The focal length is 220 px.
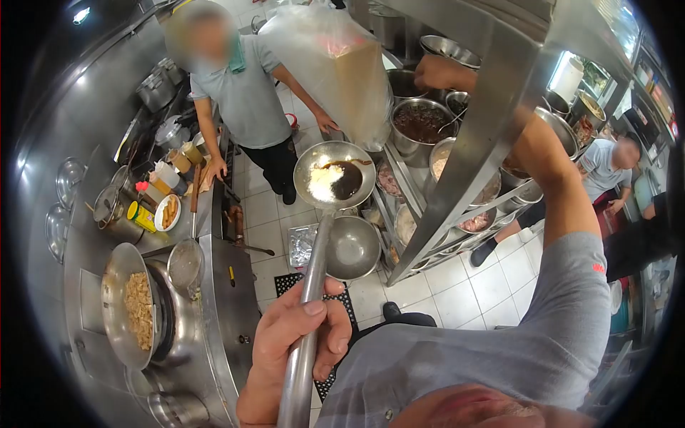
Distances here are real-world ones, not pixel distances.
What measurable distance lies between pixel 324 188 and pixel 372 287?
1.173m

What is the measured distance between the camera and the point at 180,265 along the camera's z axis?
720 mm

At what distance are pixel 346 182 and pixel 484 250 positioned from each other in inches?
58.22

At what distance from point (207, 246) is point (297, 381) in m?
0.846

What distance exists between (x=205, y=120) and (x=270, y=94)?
36.2 cm

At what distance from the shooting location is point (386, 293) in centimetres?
132.8

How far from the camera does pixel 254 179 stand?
185.5cm

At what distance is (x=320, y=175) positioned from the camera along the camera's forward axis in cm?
37.9

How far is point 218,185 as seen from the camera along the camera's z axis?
94.2cm

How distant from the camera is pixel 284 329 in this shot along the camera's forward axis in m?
0.142

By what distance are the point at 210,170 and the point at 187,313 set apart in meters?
0.688

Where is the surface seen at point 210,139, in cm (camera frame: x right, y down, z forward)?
(-68.5, -26.5, 89.9)

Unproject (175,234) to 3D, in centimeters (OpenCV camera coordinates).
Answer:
(-83.8, 19.7, 79.2)

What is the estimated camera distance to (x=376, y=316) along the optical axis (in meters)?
1.267

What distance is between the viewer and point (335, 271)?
0.989 m

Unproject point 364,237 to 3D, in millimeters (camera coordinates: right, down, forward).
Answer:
(73, 223, 1086)

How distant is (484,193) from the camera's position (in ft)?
1.082
